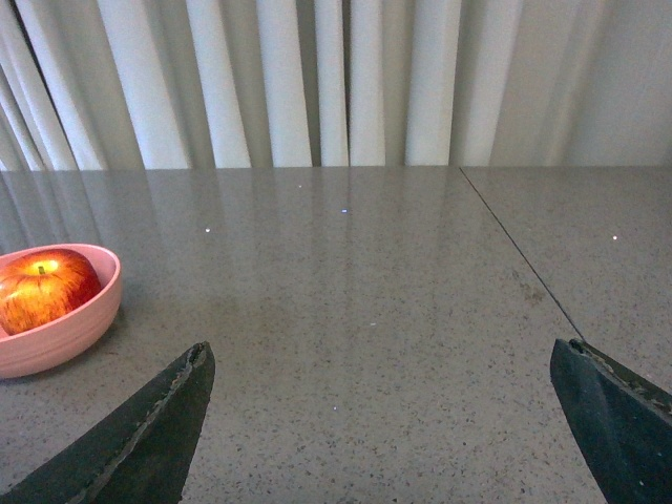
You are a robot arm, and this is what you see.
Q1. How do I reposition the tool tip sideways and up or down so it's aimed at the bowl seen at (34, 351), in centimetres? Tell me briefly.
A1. Translate 22 centimetres left and 13 centimetres down.

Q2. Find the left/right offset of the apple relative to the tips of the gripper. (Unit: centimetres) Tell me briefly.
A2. 23 centimetres left.

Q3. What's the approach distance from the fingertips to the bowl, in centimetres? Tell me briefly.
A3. It's 14 centimetres.

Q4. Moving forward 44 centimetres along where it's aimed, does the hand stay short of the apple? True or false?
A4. False

